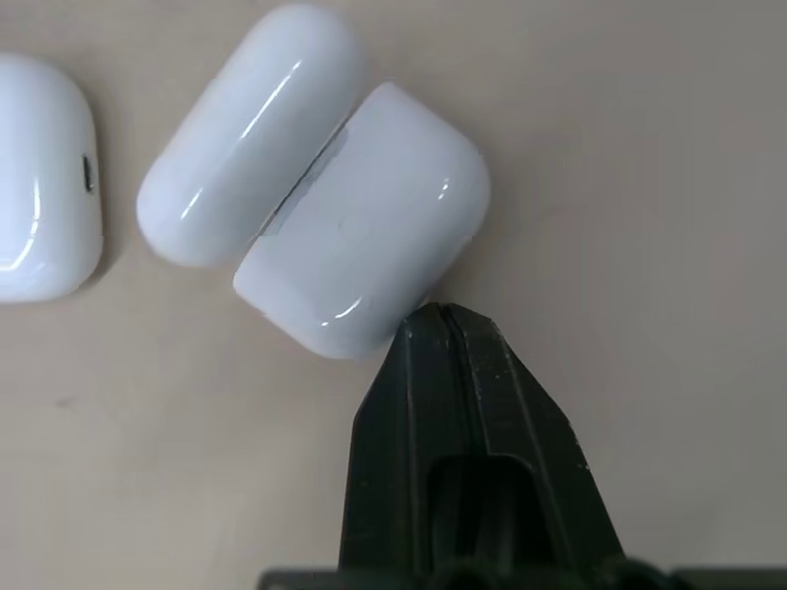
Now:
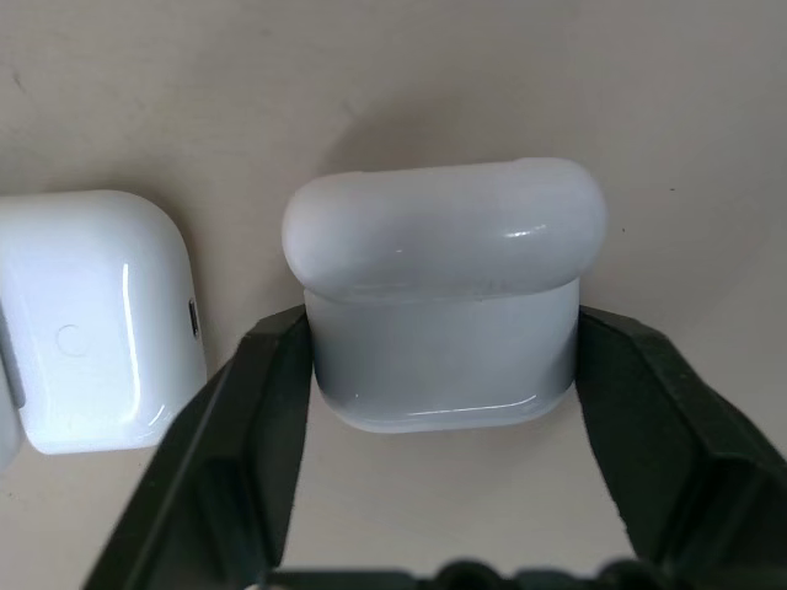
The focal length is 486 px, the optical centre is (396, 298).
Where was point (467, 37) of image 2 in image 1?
out of view
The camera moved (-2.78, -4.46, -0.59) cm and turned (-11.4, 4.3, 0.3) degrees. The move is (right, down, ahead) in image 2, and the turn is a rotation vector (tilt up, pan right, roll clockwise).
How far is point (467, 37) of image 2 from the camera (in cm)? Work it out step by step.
Same point in image 1: out of view, so can't triangulate
Depth ~ 9.0 cm
